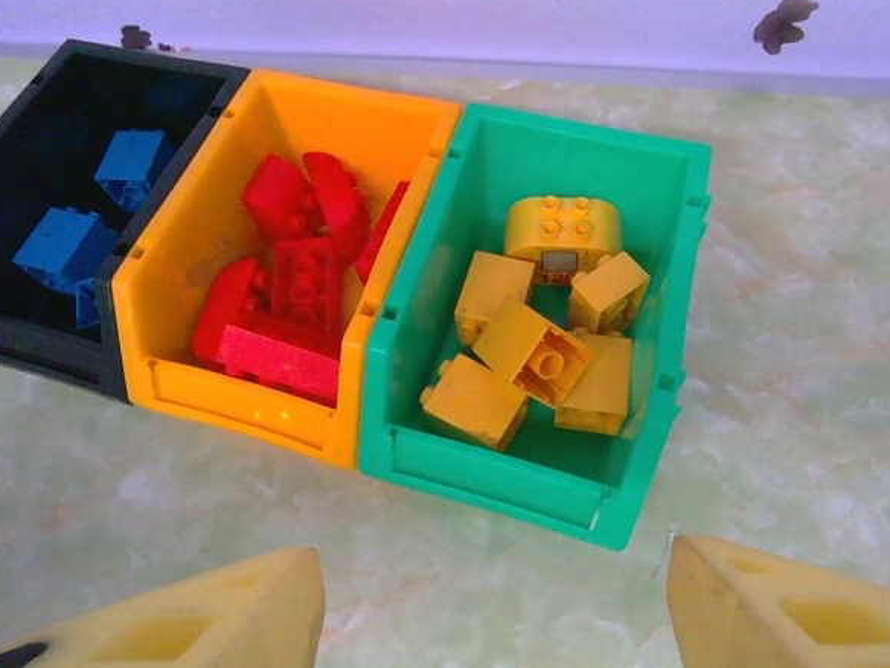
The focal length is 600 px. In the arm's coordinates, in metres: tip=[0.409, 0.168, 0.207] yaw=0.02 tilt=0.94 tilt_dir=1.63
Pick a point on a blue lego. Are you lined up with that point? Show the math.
Blue lego: at (137, 156)
Spot straight below the gripper: (522, 629)
Offset right in the image ≈ -0.217 m
Offset up in the image ≈ 0.258 m
Image right, in the arm's axes = (cos(yaw), sin(yaw)) = (cos(0.02), sin(0.02)) = (1.000, 0.020)
Image up, in the arm's axes = (-sin(yaw), cos(yaw)) = (-0.020, 1.000)
Move = offset right × image right + offset up × image up = -0.217 × (1.000, 0.020) + 0.258 × (-0.020, 1.000) = (-0.222, 0.254) m
New position = tip + move = (0.409, 0.168) + (-0.222, 0.254) = (0.187, 0.422) m
Distance to move = √((-0.222)² + 0.254²) = 0.337 m
Lined up (within 0.02 m)? 0.337 ≥ 0.02, so no
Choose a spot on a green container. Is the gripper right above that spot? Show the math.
Green container: at (578, 484)
Spot straight below the gripper: (522, 629)
Offset right in the image ≈ 0.026 m
Offset up in the image ≈ 0.051 m
Image right, in the arm's axes = (cos(yaw), sin(yaw)) = (cos(0.02), sin(0.02)) = (1.000, 0.020)
Image up, in the arm's axes = (-sin(yaw), cos(yaw)) = (-0.020, 1.000)
Move = offset right × image right + offset up × image up = 0.026 × (1.000, 0.020) + 0.051 × (-0.020, 1.000) = (0.025, 0.052) m
New position = tip + move = (0.409, 0.168) + (0.025, 0.052) = (0.434, 0.220) m
Distance to move = √(0.025² + 0.052²) = 0.058 m
Lined up (within 0.02 m)? 0.058 ≥ 0.02, so no
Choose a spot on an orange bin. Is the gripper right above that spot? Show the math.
Orange bin: at (392, 138)
Spot straight below the gripper: (522, 629)
Offset right in the image ≈ -0.055 m
Offset up in the image ≈ 0.235 m
Image right, in the arm's axes = (cos(yaw), sin(yaw)) = (cos(0.02), sin(0.02)) = (1.000, 0.020)
Image up, in the arm's axes = (-sin(yaw), cos(yaw)) = (-0.020, 1.000)
Move = offset right × image right + offset up × image up = -0.055 × (1.000, 0.020) + 0.235 × (-0.020, 1.000) = (-0.060, 0.234) m
New position = tip + move = (0.409, 0.168) + (-0.060, 0.234) = (0.349, 0.402) m
Distance to move = √((-0.060)² + 0.234²) = 0.242 m
Lined up (within 0.02 m)? 0.242 ≥ 0.02, so no
